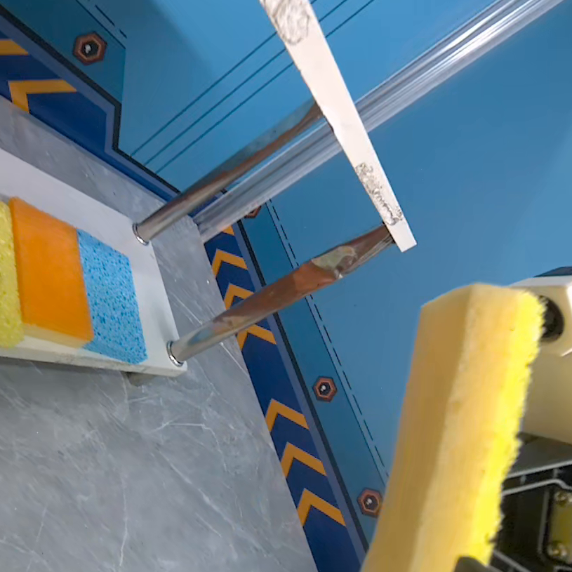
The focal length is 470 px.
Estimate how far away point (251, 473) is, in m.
0.729
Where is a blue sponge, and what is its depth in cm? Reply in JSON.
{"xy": [114, 304], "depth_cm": 46.6}
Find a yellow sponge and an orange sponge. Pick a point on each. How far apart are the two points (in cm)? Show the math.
Yellow sponge: pixel (479, 334), depth ~ 13.7 cm
Orange sponge: pixel (57, 319), depth ~ 38.3 cm
Offset in the image plane ~ 20.5 cm
Depth offset = 38.3 - 13.7 = 24.6 cm
Total distance = sqrt(offset in the image plane**2 + depth offset**2) = sqrt(20.5**2 + 24.6**2) = 32.0 cm
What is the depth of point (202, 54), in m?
0.693
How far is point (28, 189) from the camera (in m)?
0.457
